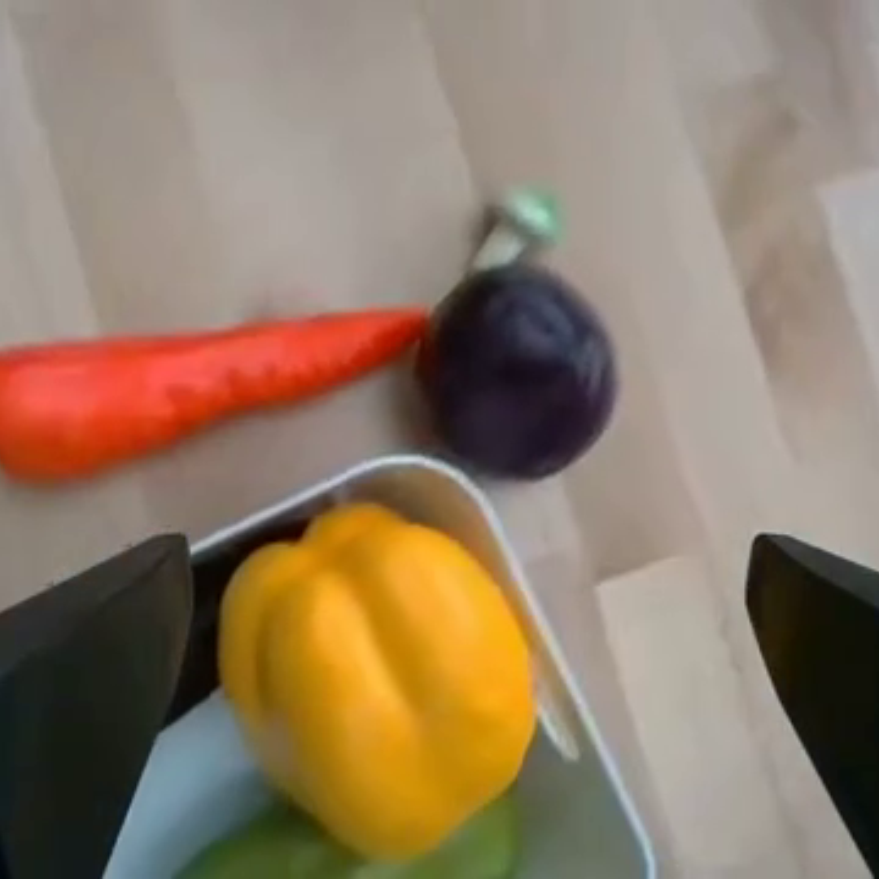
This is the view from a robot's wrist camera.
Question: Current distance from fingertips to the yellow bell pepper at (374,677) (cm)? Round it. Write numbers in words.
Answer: eight centimetres

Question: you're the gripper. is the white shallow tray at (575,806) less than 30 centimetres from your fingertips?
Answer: yep

